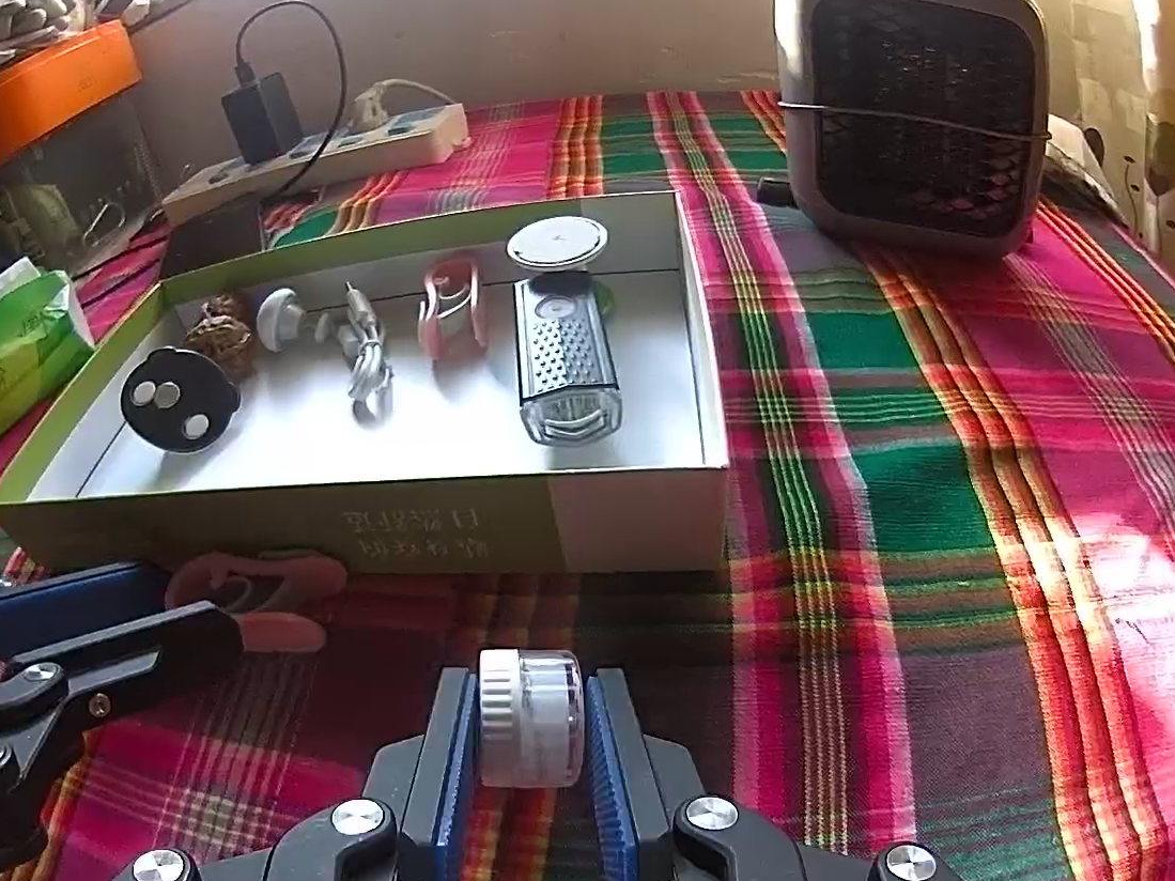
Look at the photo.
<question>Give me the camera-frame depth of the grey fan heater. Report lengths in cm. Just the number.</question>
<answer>18.3</answer>
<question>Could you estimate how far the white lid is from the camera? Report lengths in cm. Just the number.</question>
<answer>10.2</answer>
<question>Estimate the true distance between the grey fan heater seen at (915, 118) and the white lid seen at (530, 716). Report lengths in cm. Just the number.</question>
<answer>25.2</answer>
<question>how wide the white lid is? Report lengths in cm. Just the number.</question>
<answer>1.7</answer>
